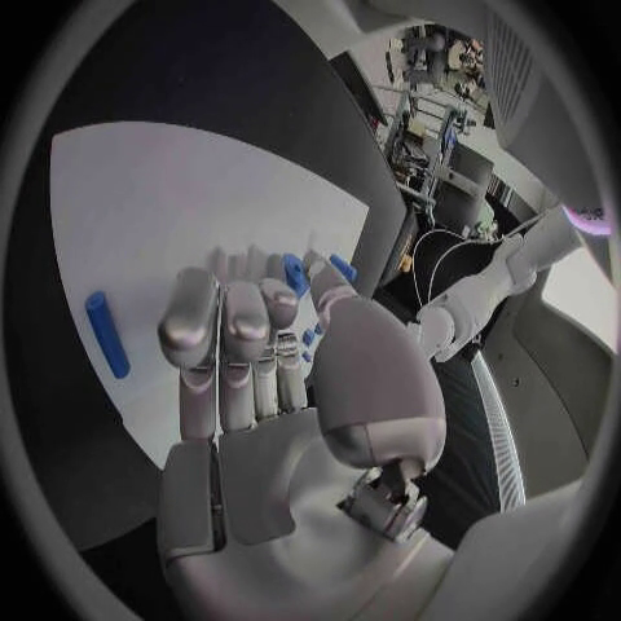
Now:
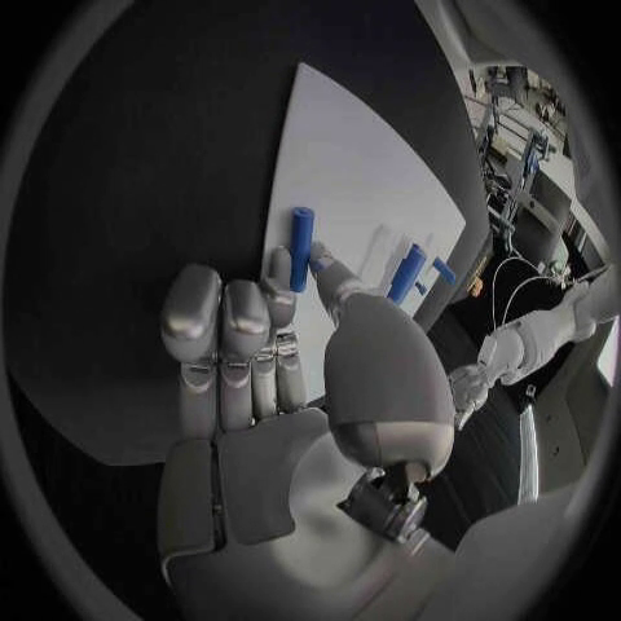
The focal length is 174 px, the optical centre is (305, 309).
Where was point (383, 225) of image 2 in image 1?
[221, 249]
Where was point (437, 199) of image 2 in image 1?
[311, 190]
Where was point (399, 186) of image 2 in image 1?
[229, 194]
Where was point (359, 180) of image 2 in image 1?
[157, 214]
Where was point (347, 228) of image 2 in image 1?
[164, 273]
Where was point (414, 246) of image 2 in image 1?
[277, 258]
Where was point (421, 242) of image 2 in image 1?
[299, 246]
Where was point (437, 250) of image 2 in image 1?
[333, 246]
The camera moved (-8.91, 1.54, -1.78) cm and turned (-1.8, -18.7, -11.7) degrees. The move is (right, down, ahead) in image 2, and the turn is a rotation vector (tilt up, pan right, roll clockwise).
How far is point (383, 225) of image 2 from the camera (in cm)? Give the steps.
In image 1: (221, 249)
Lens distortion: too large to triangulate
Estimated depth ≈ 15.2 cm
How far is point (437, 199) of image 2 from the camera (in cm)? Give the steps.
In image 1: (311, 190)
Lens distortion: too large to triangulate
Estimated depth ≈ 16.6 cm
